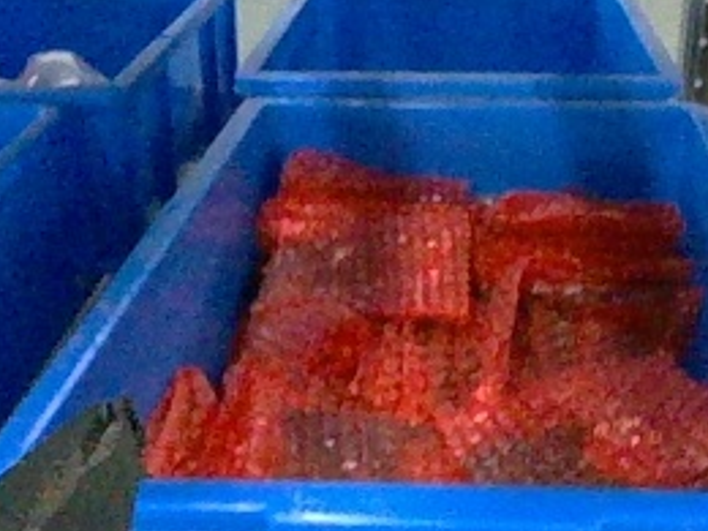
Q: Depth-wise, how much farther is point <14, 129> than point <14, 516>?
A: 77.2 cm
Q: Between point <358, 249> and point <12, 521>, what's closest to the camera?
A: point <12, 521>
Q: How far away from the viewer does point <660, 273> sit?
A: 73.1 cm
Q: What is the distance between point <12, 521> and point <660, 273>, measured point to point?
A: 68.7 cm
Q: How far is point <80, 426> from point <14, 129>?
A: 80.5 cm
